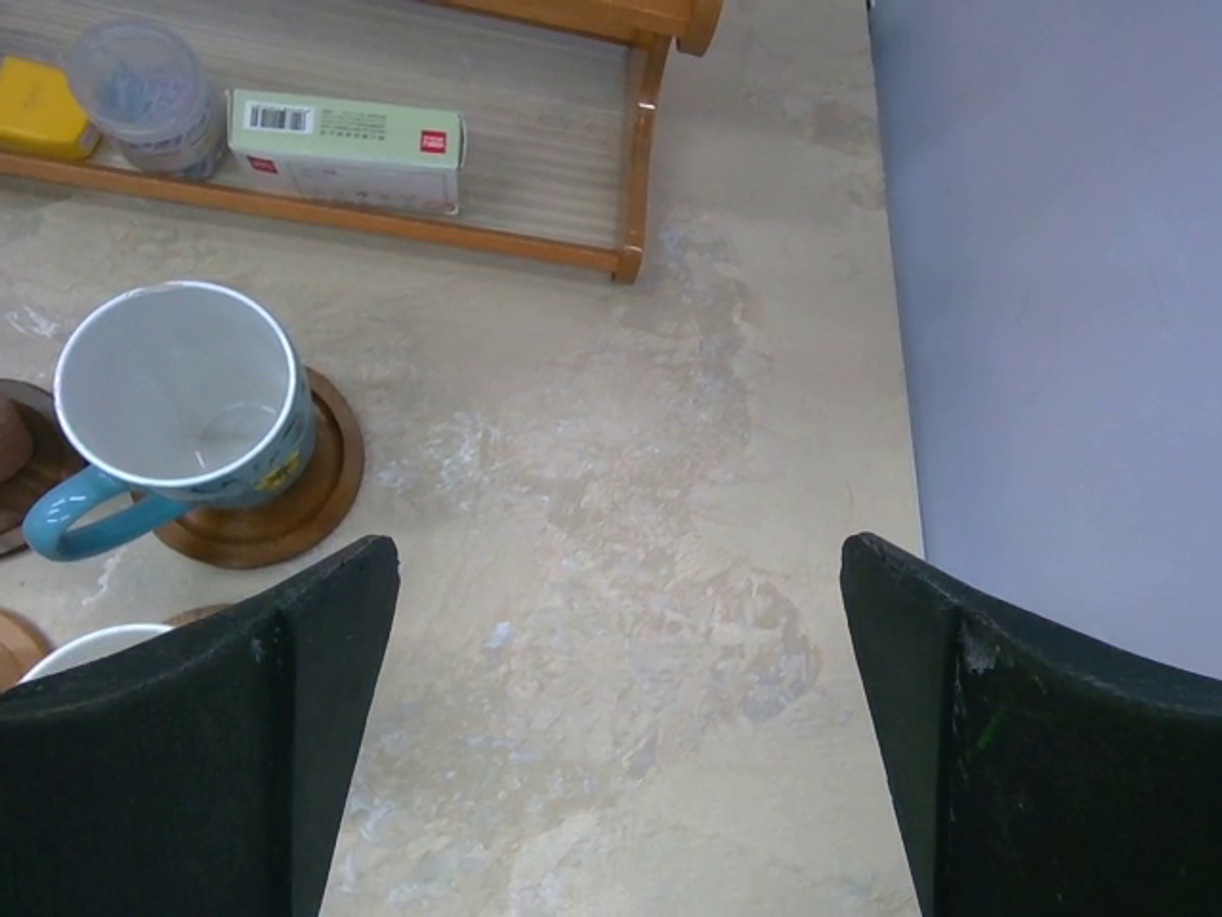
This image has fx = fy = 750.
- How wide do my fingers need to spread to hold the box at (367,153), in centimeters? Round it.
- Close to 5 centimeters.
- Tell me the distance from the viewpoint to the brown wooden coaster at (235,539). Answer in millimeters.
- Roughly 363 millimeters.
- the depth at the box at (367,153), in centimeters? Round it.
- Looks like 37 centimeters.
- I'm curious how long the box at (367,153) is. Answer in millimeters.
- Approximately 111 millimeters.
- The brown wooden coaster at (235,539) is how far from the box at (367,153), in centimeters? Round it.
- Best guess: 20 centimeters.
